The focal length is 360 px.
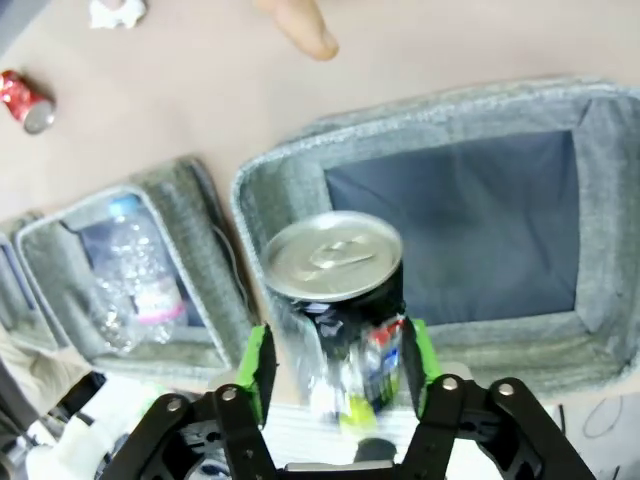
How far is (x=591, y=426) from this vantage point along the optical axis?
47.52 inches

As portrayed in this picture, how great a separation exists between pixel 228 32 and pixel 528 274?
1.080ft

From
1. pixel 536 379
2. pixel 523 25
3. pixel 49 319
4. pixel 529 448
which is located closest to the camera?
pixel 529 448

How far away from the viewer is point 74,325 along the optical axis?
432mm

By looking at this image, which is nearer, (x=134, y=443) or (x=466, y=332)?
(x=134, y=443)

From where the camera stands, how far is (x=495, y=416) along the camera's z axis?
8.9 cm

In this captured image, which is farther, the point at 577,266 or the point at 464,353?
the point at 464,353

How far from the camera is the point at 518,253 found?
10.64 inches

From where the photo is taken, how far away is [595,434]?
3.987 ft

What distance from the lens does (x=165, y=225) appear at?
0.28 metres

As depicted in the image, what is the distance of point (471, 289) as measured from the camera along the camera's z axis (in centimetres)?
29.7

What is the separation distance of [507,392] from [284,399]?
1.280ft

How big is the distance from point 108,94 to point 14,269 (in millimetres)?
505

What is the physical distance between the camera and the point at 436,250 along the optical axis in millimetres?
293

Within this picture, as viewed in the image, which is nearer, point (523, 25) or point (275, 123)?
point (523, 25)

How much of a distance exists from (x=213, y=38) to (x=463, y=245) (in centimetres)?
27.9

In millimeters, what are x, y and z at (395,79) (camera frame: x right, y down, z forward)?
(59, -128, 253)

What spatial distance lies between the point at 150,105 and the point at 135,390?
71.1 centimetres

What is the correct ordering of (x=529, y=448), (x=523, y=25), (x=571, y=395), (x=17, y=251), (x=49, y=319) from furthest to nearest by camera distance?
(x=49, y=319)
(x=17, y=251)
(x=571, y=395)
(x=523, y=25)
(x=529, y=448)

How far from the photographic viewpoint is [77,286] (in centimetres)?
44.8

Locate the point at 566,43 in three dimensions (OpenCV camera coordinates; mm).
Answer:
(186, -154, 196)

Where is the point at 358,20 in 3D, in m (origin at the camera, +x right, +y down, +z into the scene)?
(0.031, -0.174, 0.240)

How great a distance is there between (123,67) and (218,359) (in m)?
0.33
